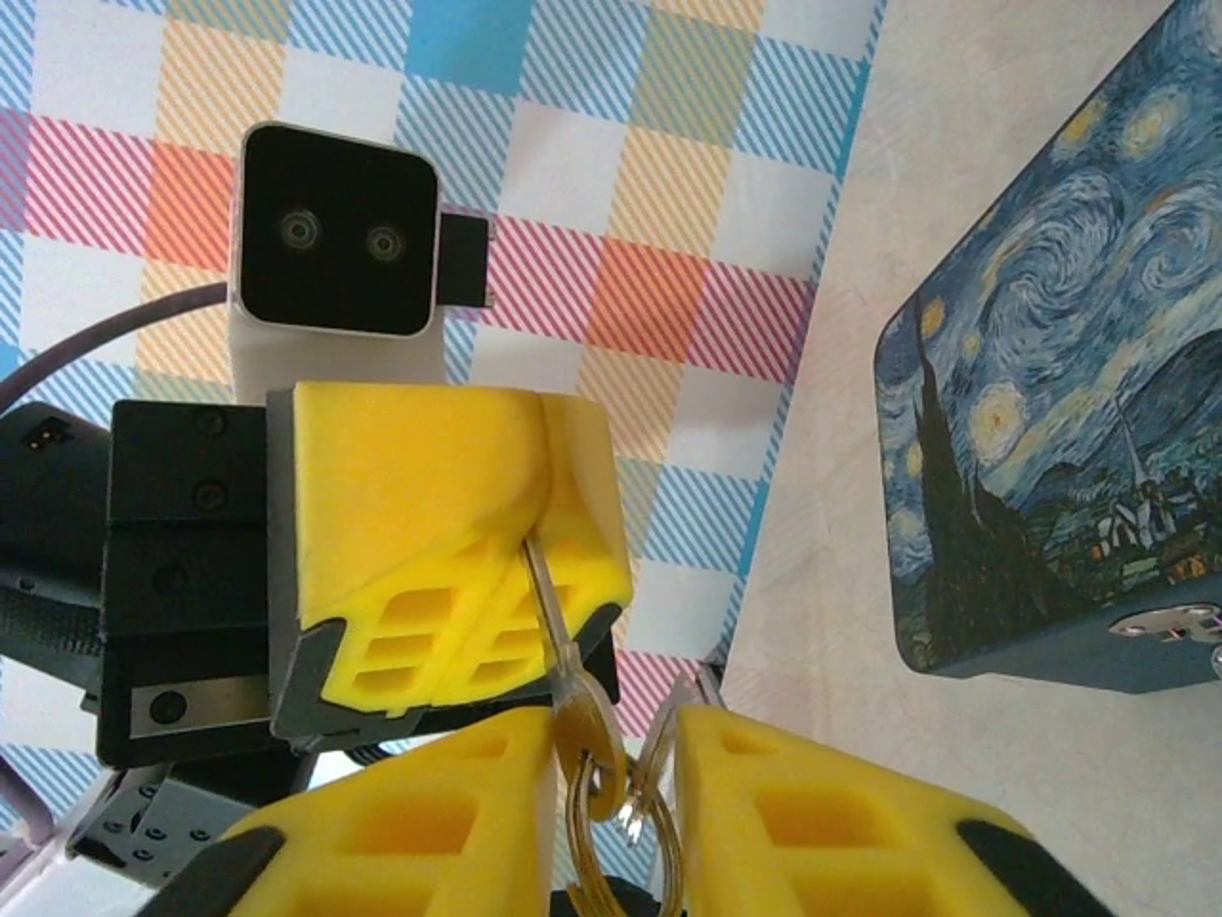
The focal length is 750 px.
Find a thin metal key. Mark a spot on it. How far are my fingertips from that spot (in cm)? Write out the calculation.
Where the fingertips would meet: at (614, 744), depth ≈ 9.3 cm
Thin metal key: at (587, 730), depth ≈ 8.6 cm
Ahead = object depth - fingertip depth = 8.6 - 9.3 = -0.7 cm
Right of the fingertips ≈ -0.3 cm
Down from the fingertips ≈ -0.4 cm
Distance = sqrt(ahead^2 + right^2 + down^2) = sqrt((-0.7)^2 + (-0.3)^2 + (-0.4)^2) = 0.9 cm
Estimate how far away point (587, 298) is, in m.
0.613
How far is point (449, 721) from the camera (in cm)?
14.0
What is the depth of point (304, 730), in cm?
11.8
